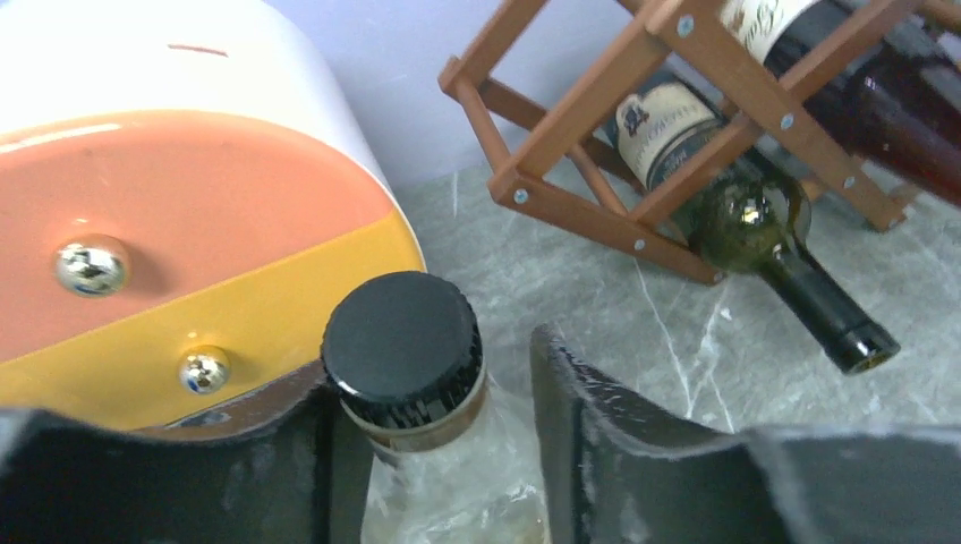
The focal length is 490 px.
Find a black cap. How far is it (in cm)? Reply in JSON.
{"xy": [401, 357], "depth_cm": 8.8}
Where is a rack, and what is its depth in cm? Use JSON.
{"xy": [675, 25], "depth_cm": 20.3}
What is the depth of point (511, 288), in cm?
40.7
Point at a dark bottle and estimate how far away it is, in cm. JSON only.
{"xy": [742, 221], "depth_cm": 30.1}
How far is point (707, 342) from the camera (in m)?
0.355
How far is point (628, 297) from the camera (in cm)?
38.8
